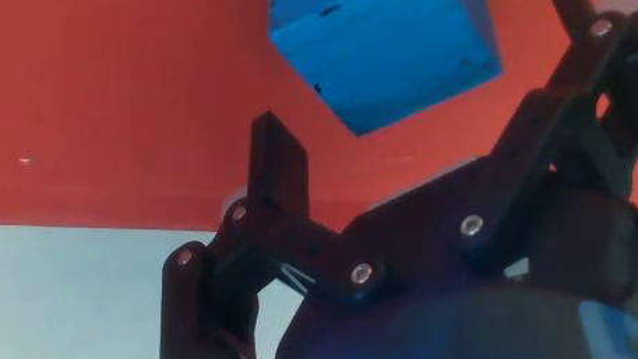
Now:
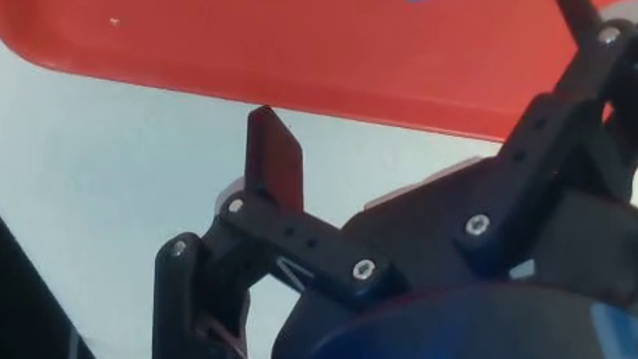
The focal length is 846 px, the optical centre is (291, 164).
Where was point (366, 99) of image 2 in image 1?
[330, 207]
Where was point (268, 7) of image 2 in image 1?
[198, 128]
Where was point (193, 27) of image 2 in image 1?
[115, 156]
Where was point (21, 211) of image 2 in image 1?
out of view
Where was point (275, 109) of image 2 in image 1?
hidden
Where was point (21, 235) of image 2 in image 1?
out of view
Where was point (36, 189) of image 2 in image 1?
out of view
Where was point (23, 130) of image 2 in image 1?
out of view
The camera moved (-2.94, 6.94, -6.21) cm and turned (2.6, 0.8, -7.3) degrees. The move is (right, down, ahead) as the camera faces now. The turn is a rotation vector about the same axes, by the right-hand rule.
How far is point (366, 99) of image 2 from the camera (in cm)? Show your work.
Match in image 1: (330, 207)
Lens distortion: small
Corrected for the turn = (330, 207) rotated by (-2.6, -0.8, 7.3) degrees = (310, 249)
Shift in y = 249 - 99 = 150 px
Pixels from centre = 249 - 164 = 85 px
Depth = (focal length × move down - pixels from centre × move ahead) / shift = (846 × 6.94 - 85 × (-6.21)) / 150 = (5871.24 - (-527.85)) / 150 = 6399.09 / 150 = 42.7 cm
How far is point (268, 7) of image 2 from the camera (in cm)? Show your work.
Match in image 1: (198, 128)
Lens distortion: small
Corrected for the turn = (198, 128) rotated by (-2.6, -0.8, 7.3) degrees = (189, 154)
Shift in y = 154 - 7 = 147 px
Pixels from centre = 154 - 164 = -10 px
Depth = (focal length × move down - pixels from centre × move ahead) / shift = (846 × 6.94 - (-10) × (-6.21)) / 147 = (5871.24 - 62.1) / 147 = 5809.14 / 147 = 39.5 cm
